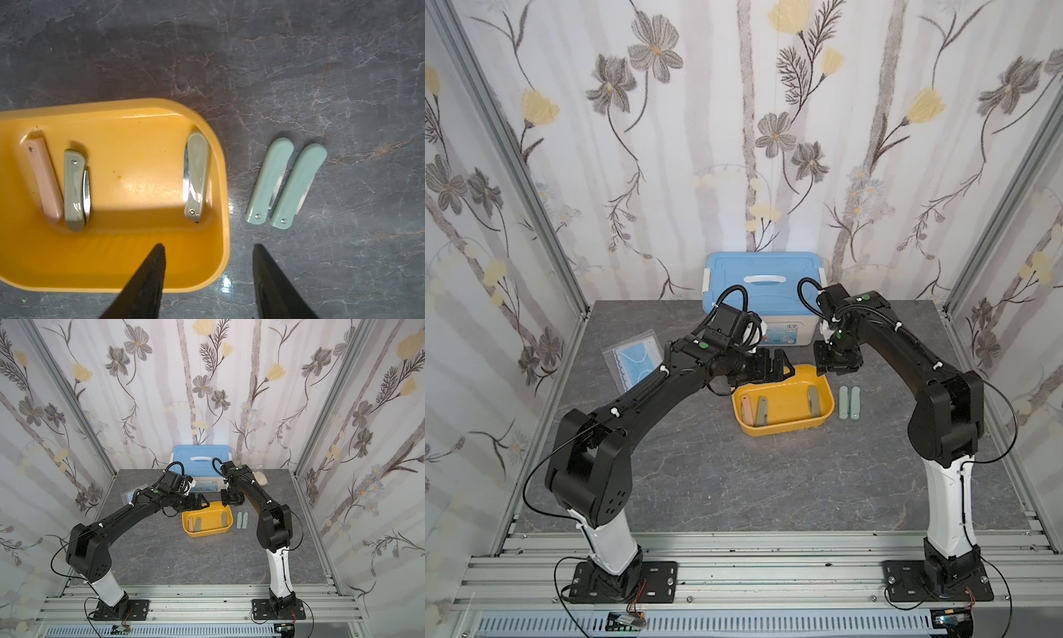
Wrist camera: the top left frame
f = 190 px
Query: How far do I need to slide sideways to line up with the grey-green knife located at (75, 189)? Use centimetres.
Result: 15.1 centimetres left
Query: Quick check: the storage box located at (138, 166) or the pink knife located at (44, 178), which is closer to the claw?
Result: the storage box
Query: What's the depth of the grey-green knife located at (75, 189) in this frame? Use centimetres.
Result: approximately 21.3 centimetres
